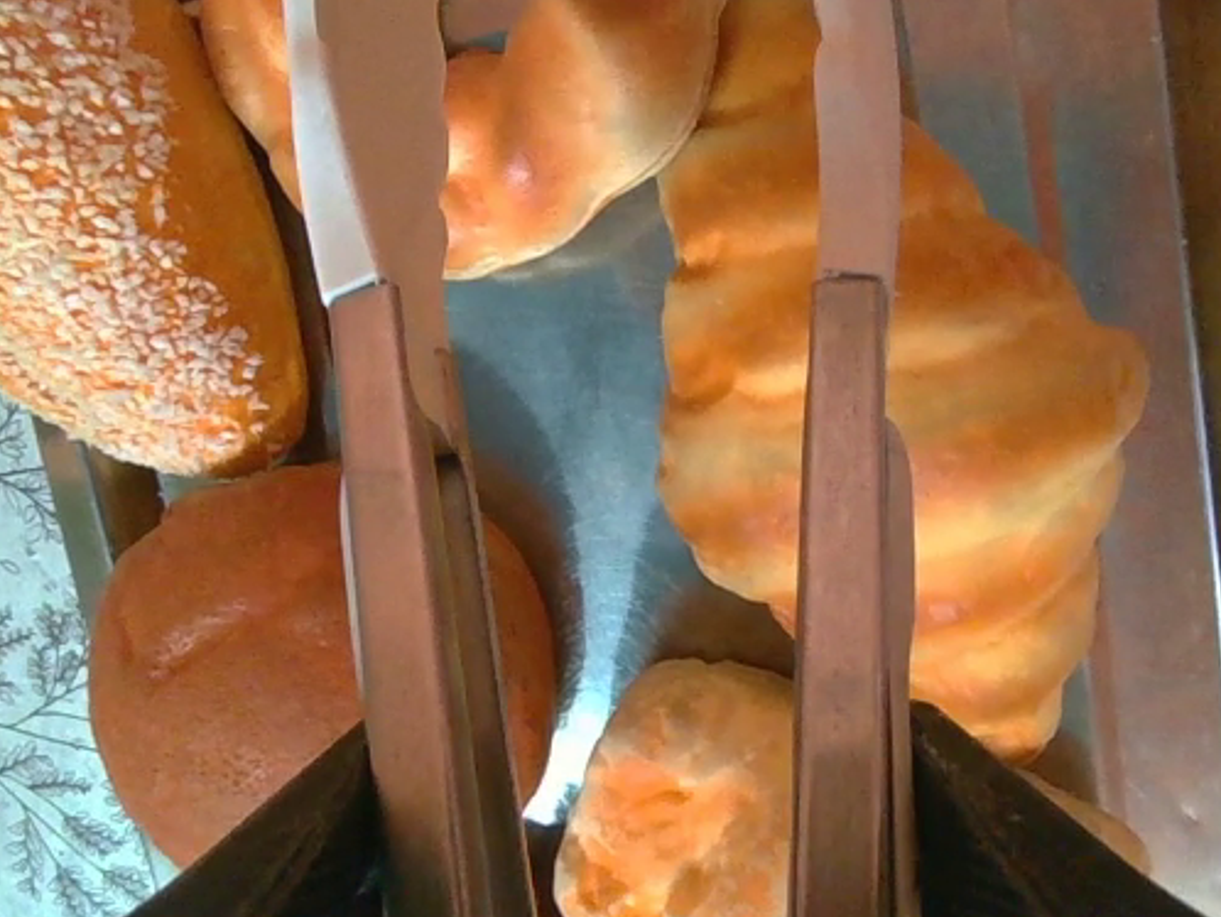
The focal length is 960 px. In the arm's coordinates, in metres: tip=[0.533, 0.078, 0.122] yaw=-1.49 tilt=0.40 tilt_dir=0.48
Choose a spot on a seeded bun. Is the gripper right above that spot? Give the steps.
Seeded bun: pixel (77, 214)
Going straight down, the gripper lands at: (710, 572)
Gap right in the picture ≈ -0.102 m
Gap up in the picture ≈ 0.063 m
Picture right, in the arm's axes = (cos(yaw), sin(yaw)) = (cos(-1.49), sin(-1.49)) = (0.081, -0.997)
Picture up, in the arm's axes = (-sin(yaw), cos(yaw)) = (0.997, 0.081)
Move = gap right × picture right + gap up × picture up = -0.102 × (0.081, -0.997) + 0.063 × (0.997, 0.081) = (0.055, 0.107) m
Target = tip + move = (0.533, 0.078) + (0.055, 0.107) = (0.588, 0.185) m
Length of the move = √(0.055² + 0.107²) = 0.120 m
Lined up (within 0.02 m)? 0.120 ≥ 0.02, so no
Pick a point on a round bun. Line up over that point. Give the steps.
Round bun: pixel (224, 682)
Going straight down, the gripper lands at: (710, 572)
Gap right in the picture ≈ -0.085 m
Gap up in the picture ≈ -0.018 m
Picture right, in the arm's axes = (cos(yaw), sin(yaw)) = (cos(-1.49), sin(-1.49)) = (0.081, -0.997)
Picture up, in the arm's axes = (-sin(yaw), cos(yaw)) = (0.997, 0.081)
Move = gap right × picture right + gap up × picture up = -0.085 × (0.081, -0.997) + (-0.018) × (0.997, 0.081) = (-0.025, 0.083) m
Target = tip + move = (0.533, 0.078) + (-0.025, 0.083) = (0.508, 0.161) m
Length of the move = √((-0.025)² + 0.083²) = 0.087 m
Lined up to begin with (within 0.02 m)? 0.087 ≥ 0.02, so no
